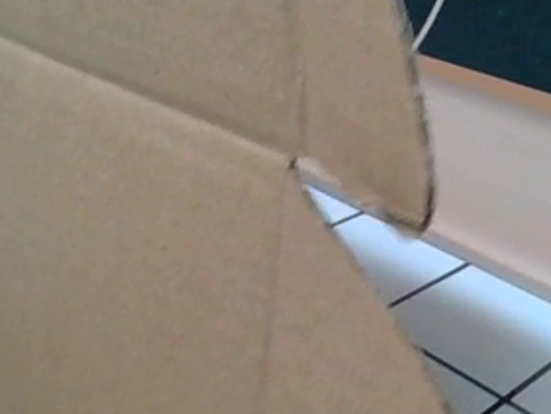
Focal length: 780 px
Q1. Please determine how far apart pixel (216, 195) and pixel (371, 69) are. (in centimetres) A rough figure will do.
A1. 5 cm

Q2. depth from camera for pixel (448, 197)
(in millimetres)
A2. 564 mm

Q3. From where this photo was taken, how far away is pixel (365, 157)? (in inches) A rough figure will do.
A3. 4 in

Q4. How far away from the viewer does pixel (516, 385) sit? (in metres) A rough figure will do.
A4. 0.40 m

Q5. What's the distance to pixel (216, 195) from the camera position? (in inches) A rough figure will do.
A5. 6 in

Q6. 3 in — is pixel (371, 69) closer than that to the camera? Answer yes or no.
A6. no

